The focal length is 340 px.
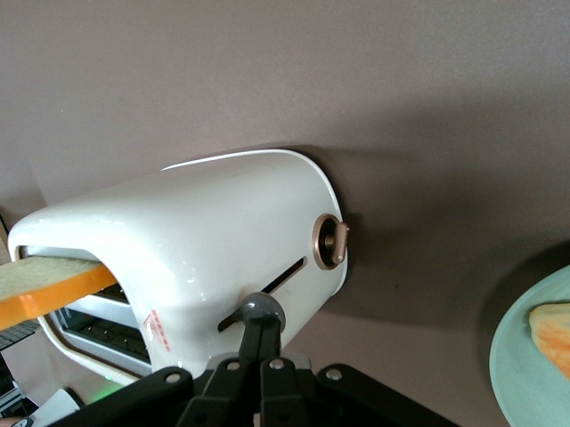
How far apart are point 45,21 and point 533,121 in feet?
1.729

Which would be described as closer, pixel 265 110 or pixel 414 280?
pixel 414 280

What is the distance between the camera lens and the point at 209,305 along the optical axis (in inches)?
6.41

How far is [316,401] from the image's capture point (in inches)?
3.24

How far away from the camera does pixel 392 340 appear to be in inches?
11.57

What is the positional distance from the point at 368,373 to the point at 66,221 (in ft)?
0.913

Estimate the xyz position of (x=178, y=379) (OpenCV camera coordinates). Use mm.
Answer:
(-33, 50, 102)

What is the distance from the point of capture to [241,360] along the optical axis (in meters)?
0.114

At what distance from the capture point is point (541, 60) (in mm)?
183

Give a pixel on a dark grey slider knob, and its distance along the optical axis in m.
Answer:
(259, 310), 0.161 m

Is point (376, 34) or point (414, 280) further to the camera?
point (414, 280)

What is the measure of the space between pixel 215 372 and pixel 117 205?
11.8 centimetres

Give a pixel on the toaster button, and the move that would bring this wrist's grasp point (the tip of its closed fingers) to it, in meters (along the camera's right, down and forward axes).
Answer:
(329, 241), offset (0.039, -0.034, 0.087)

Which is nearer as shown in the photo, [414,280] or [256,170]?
[256,170]

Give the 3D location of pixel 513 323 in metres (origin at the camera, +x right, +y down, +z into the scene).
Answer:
(0.146, 0.071, 0.221)

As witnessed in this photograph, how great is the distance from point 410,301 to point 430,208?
80mm

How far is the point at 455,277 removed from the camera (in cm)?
24.7

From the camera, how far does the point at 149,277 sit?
163mm

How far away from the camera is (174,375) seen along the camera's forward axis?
0.104 m
